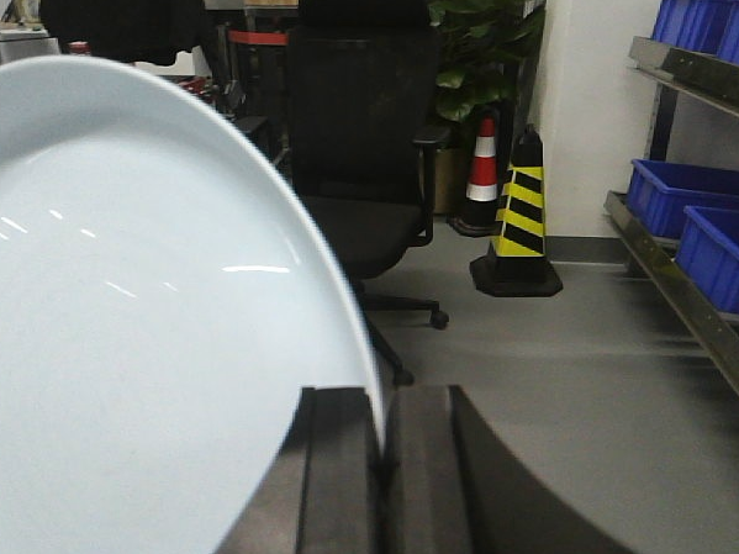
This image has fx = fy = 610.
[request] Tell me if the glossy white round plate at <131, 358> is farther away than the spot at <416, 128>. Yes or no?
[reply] no
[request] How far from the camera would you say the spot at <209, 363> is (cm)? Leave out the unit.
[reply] 16.0
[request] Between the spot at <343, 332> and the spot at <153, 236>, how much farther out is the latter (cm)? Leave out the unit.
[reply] 2.5
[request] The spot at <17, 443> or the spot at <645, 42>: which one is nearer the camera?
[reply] spot at <17, 443>
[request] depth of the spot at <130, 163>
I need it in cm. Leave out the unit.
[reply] 17.0
